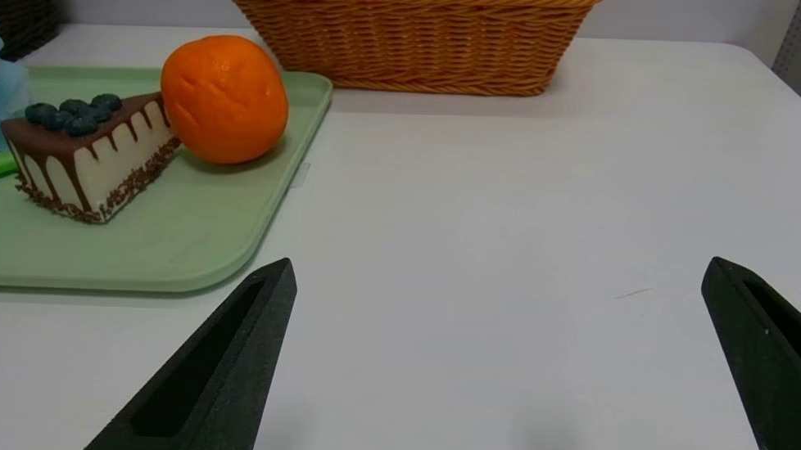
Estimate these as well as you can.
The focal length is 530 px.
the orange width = 6.9 cm
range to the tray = 29.0 cm
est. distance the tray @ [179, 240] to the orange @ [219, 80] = 9.5 cm
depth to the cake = 28.3 cm
